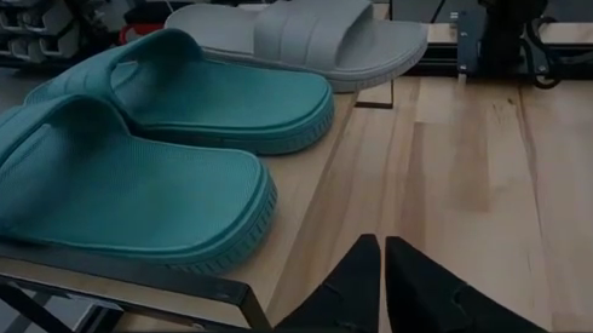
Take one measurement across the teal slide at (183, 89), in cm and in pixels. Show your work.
Actual size: about 19.0 cm
Edges: (85, 61), (325, 130)
Apparent size = sqrt((325 - 85)^2 + (130 - 61)^2) = 250 px
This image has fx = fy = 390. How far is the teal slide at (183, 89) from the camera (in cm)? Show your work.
Distance = focal length * actual size / apparent size = 390 * 19.0 / 250 = 29.6 cm
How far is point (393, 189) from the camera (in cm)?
45.1
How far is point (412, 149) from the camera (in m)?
0.495
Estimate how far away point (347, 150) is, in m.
0.507
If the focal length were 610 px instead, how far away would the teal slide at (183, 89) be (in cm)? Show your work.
Distance = focal length * actual size / apparent size = 610 * 19.0 / 250 = 46.4 cm
